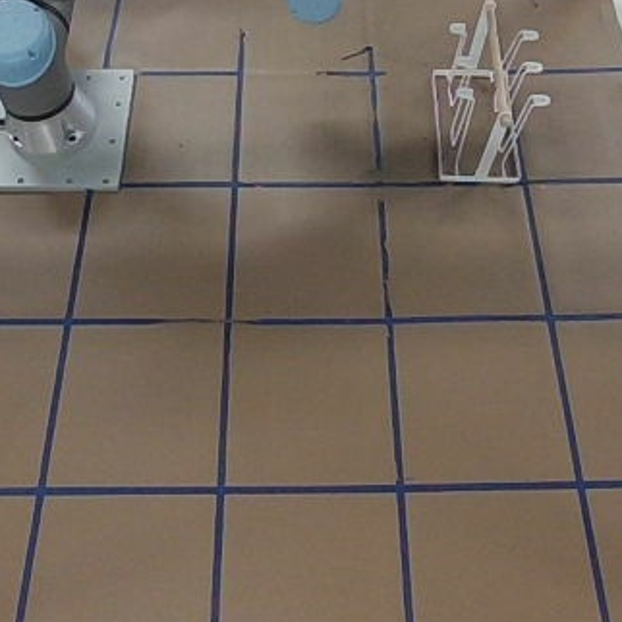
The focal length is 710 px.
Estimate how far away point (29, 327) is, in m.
1.058
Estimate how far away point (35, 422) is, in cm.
99.0
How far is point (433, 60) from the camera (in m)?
1.304
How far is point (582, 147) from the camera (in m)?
1.212
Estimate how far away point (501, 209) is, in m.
1.150
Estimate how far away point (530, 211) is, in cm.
114.9
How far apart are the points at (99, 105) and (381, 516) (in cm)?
80.2
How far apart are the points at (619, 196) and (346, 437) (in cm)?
59.4
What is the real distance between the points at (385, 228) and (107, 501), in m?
0.565
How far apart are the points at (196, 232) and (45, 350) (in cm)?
28.4
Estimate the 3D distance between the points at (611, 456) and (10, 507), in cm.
80.0
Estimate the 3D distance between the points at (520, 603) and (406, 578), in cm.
14.0
